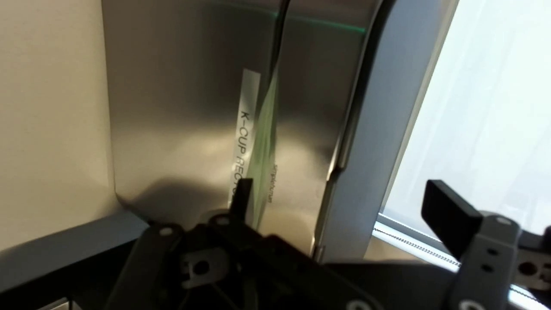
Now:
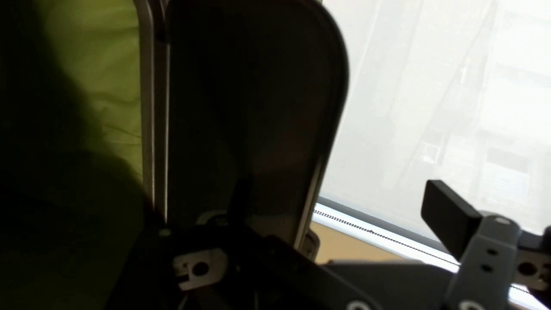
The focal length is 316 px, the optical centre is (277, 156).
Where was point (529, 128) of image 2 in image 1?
out of view
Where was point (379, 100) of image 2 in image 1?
[501, 143]
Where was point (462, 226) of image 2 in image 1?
on the gripper
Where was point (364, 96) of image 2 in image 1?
[484, 139]
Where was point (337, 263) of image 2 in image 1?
on the gripper
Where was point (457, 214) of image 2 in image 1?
on the gripper
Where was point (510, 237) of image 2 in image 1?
on the gripper
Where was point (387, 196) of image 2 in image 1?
hidden
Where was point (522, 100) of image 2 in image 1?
out of view
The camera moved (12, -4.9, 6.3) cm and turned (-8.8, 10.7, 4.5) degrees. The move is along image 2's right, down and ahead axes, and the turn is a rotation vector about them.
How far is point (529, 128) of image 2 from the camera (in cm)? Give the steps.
In image 1: out of view, so can't triangulate
Estimated depth ≈ 60.6 cm
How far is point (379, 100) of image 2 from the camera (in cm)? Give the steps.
In image 1: (501, 143)
Lens distortion: small
Corrected for the turn = (501, 143) rotated by (8.8, -10.7, -4.5) degrees = (422, 83)
Shift in x = 422 - 379 = 43 px
Pixels from centre = 422 - 277 = 145 px
Depth = (focal length · move right - pixels from centre · move ahead) / shift = (316 · 12 - 145 · 6.3) / 43 = (3792 - 913.5) / 43 = 2878.5 / 43 = 66.9 cm
